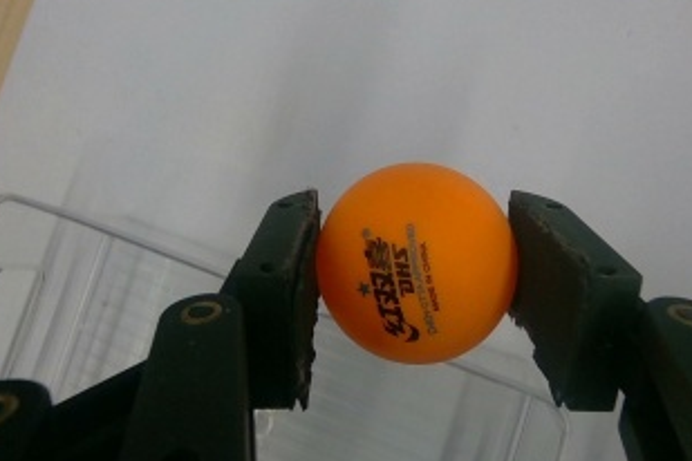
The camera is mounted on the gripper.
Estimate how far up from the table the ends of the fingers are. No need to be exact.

14 centimetres

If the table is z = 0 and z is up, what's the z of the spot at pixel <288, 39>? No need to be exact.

0 centimetres

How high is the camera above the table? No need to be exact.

26 centimetres

